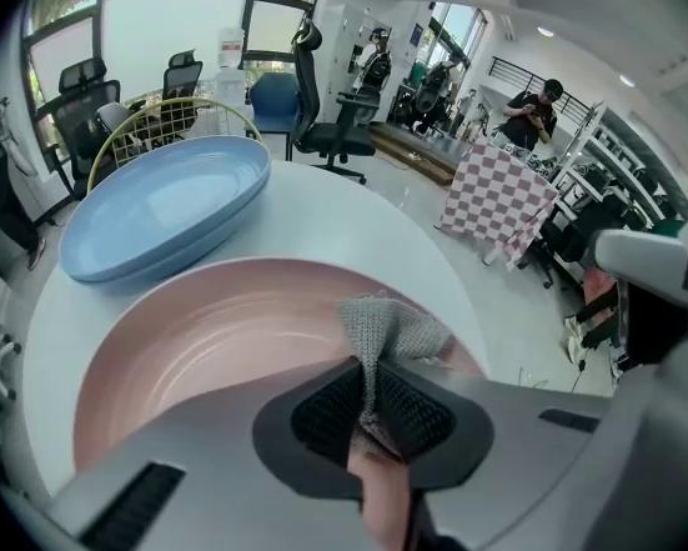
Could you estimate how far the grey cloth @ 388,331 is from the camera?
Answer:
That's 0.099 metres.
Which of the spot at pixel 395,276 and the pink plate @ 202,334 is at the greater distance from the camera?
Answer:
The spot at pixel 395,276 is the more distant one.
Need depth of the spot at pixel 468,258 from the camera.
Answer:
It's 1.322 metres away.
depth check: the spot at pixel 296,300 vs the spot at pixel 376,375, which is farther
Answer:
The spot at pixel 296,300, by depth.
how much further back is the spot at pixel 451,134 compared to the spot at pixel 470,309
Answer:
The gap is 3.505 metres.
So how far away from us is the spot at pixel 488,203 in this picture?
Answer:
1.013 metres from the camera.
